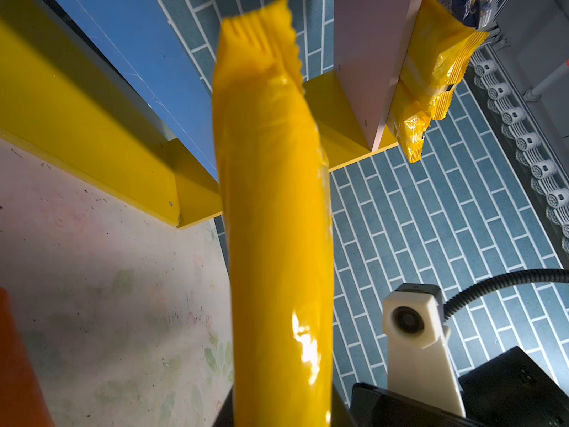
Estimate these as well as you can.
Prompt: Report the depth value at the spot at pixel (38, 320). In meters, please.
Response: Around 0.197 m.

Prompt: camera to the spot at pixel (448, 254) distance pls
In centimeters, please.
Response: Roughly 65.6 cm.

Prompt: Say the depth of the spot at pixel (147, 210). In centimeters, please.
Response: I'd say 39.0 cm.

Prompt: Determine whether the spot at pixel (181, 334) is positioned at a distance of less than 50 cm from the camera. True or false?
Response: true

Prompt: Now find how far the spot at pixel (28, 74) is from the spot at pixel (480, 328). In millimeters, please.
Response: Looks like 956 mm.

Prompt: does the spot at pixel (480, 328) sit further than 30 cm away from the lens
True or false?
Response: true

